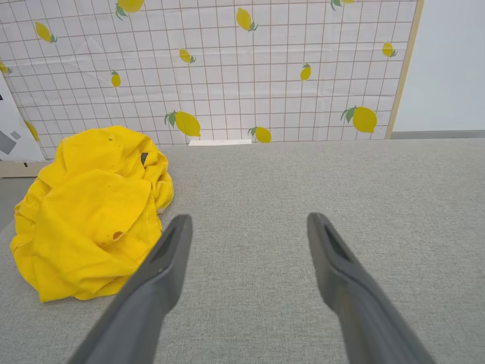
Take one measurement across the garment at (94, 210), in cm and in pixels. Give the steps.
True size ~ 21.0 cm
Edge pixels: (38, 292), (146, 136)
Apparent size = sqrt((146 - 38)**2 + (292 - 136)**2) = 190 px
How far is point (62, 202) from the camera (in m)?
0.262
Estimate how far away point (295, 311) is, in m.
0.228
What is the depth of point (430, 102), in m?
1.059
